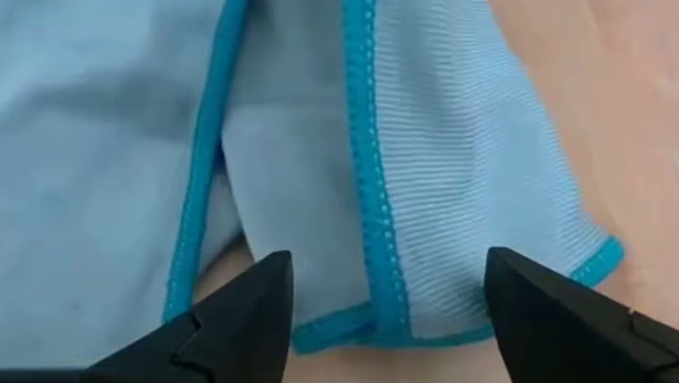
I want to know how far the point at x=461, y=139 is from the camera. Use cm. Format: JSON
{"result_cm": 12.0}
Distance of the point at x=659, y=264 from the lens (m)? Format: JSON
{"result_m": 0.155}
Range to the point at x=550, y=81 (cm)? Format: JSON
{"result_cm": 18.2}
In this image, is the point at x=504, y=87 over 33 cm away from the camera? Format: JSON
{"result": false}
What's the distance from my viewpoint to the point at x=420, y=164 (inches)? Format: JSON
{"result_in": 4.5}
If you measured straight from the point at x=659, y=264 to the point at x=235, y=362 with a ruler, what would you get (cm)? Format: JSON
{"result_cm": 14.5}
